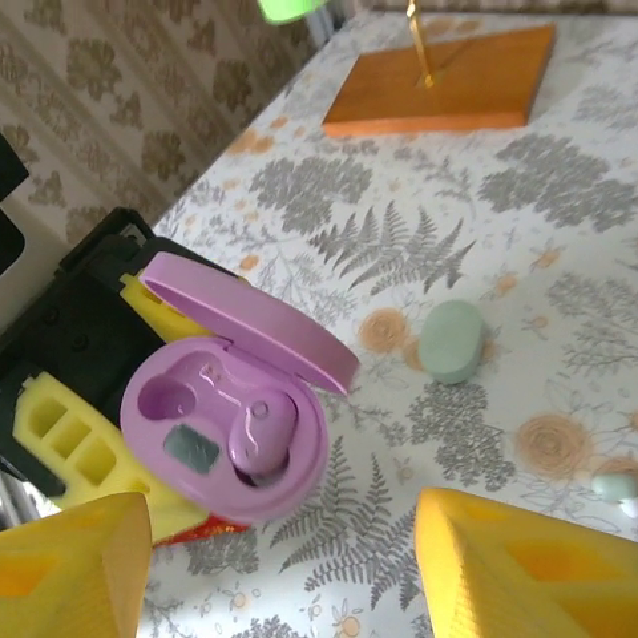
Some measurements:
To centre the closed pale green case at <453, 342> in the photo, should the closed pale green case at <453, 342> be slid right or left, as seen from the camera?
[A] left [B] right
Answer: A
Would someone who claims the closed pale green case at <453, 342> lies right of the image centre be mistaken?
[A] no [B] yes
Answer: A
